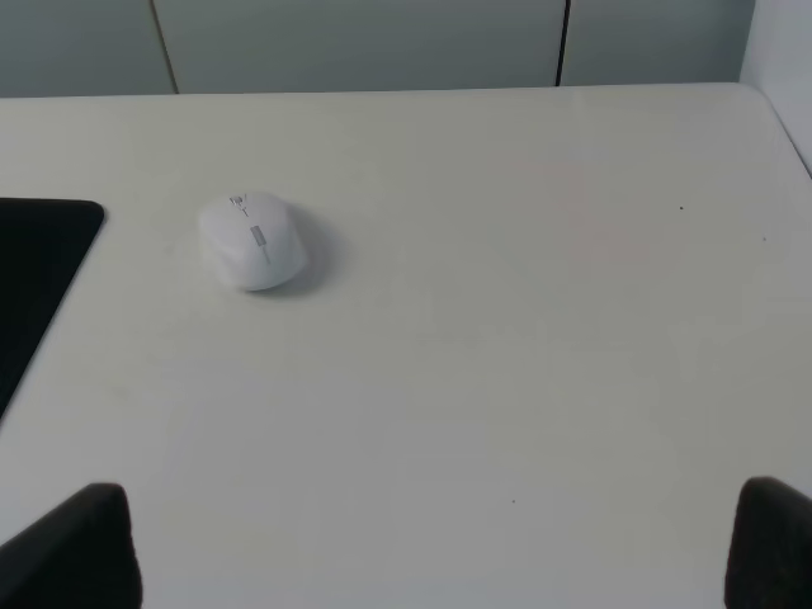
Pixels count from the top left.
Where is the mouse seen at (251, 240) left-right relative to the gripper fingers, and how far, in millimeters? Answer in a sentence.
The arm's lateral step to align the jaws with the mouse seen at (251, 240) is 97mm left.
